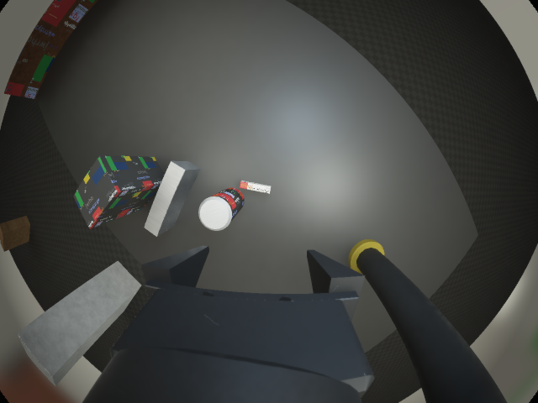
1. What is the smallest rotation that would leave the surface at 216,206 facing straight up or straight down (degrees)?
0
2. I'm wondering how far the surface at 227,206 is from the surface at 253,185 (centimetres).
11
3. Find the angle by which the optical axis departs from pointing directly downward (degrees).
10
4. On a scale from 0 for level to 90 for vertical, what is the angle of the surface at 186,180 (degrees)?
90
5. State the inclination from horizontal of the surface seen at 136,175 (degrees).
90
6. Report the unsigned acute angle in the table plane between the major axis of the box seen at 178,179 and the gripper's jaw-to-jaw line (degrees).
61
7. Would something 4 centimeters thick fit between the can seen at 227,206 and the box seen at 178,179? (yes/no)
yes
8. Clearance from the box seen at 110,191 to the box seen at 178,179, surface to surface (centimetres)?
2
